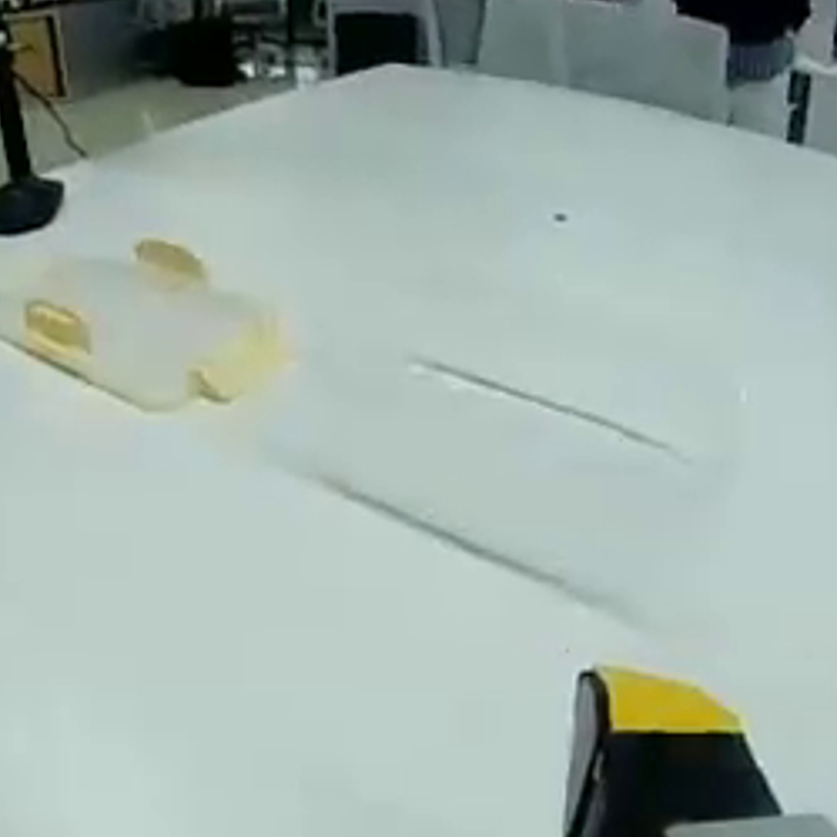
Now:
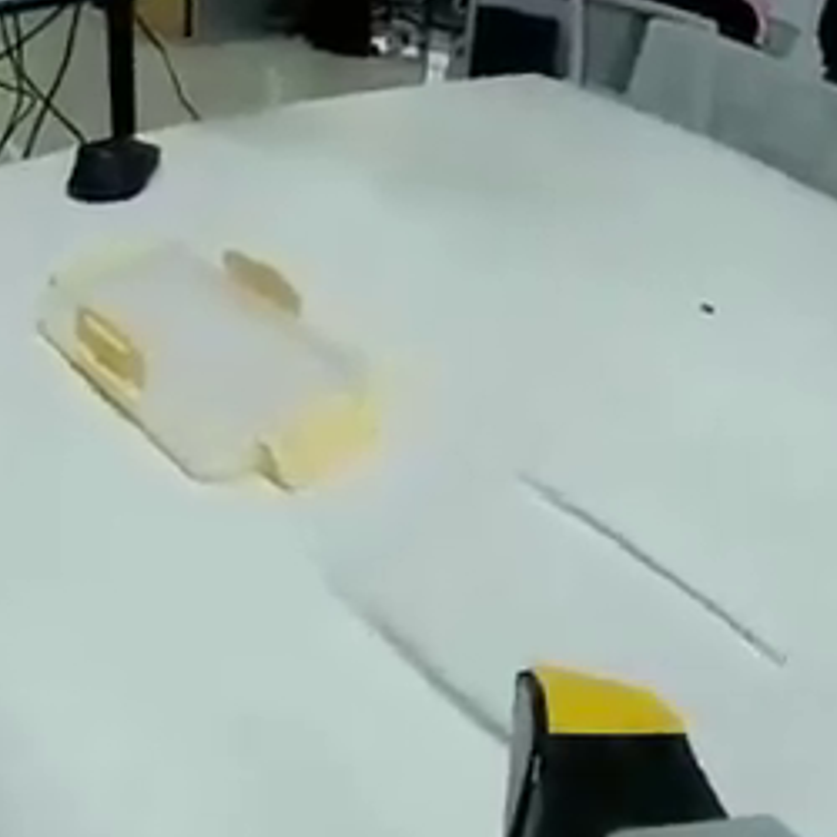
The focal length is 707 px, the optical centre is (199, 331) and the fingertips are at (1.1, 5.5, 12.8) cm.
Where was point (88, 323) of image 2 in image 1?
[37, 311]
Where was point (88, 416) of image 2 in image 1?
[44, 385]
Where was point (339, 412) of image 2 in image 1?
[255, 343]
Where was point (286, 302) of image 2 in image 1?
[196, 273]
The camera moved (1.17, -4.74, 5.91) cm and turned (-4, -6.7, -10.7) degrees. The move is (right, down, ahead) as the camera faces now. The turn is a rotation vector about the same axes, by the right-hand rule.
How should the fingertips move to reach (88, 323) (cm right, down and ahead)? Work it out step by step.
Match in image 1: (37, 311)
Lens distortion: small
Corrected for the turn = (37, 311) rotated by (4, 6.7, 10.7) degrees = (132, 241)
Parallax in y = 241 - 323 = -82 px
Pixels from centre = 241 - 331 = -90 px
Depth = (focal length * move down - pixels from centre * move ahead) / parallax = (707 * (-4.74) - (-90) * 5.91) / (-82) = (-3351.18 - (-531.9)) / (-82) = -2819.28 / (-82) = 34.4 cm
Right of the camera = (x - centre x) * depth / focal length = (88 - 199) * 34.4 / 707 = -5.4 cm
Down from the camera = (y - centre y) * depth / focal length = (323 - 331) * 34.4 / 707 = -0.4 cm
Offset = (right, down, depth) - fingertips = (-5.4, -0.4, 34.4) - (1.1, 5.5, 12.8) = (-6.5, -5.9, 21.6) cm
Would closing now pinch that exact spot? no
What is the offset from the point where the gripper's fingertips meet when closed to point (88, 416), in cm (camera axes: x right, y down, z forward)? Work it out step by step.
Match in image 1: (44, 385)
Lens distortion: small
Corrected for the turn = (44, 385) rotated by (4, 6.7, 10.7) degrees = (126, 314)
Parallax in y = 314 - 416 = -102 px
Pixels from centre = 314 - 331 = -17 px
Depth = (focal length * move down - pixels from centre * move ahead) / parallax = (707 * (-4.74) - (-17) * 5.91) / (-102) = (-3351.18 - (-100.47)) / (-102) = -3250.71 / (-102) = 31.9 cm
Right of the camera = (x - centre x) * depth / focal length = (88 - 199) * 31.9 / 707 = -5.0 cm
Down from the camera = (y - centre y) * depth / focal length = (416 - 331) * 31.9 / 707 = 3.8 cm
Offset = (right, down, depth) - fingertips = (-5.0, 3.8, 31.9) - (1.1, 5.5, 12.8) = (-6.1, -1.7, 19.1) cm
Would closing now pinch that exact spot? no
